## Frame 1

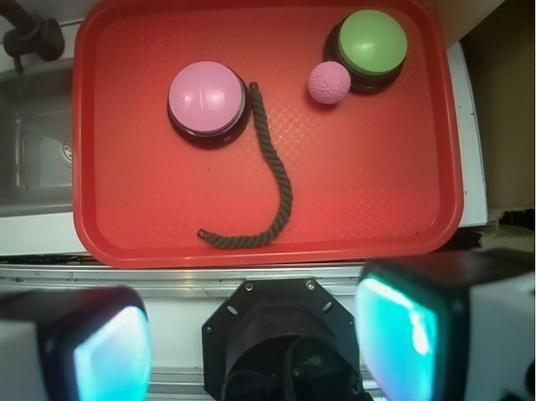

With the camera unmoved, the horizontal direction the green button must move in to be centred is left.
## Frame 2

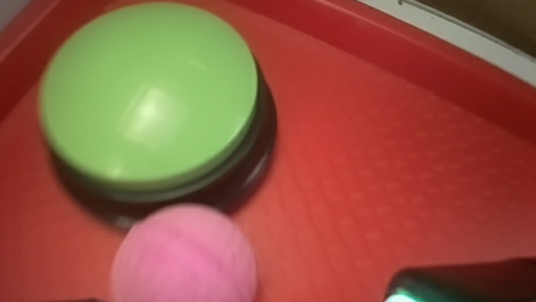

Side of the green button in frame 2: left.
